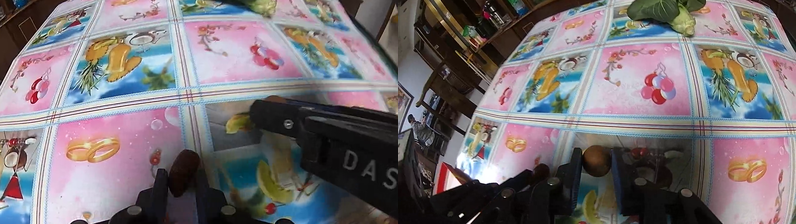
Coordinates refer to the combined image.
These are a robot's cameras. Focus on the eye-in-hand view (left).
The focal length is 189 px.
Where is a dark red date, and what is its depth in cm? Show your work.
Position in the image: (184, 176)
Edges: (176, 197), (189, 150)
Apparent size = √((189 − 176)² + (197 − 150)²) = 49 px
Physical size ≈ 3.3 cm
Distance = focal length × physical size ÷ apparent size = 189 × 3.3 ÷ 49 = 12.7 cm
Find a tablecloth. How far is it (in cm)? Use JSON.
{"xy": [110, 179], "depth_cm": 13.4}
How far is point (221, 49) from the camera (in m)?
0.204
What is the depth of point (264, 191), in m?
0.123
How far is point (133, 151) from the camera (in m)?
0.145
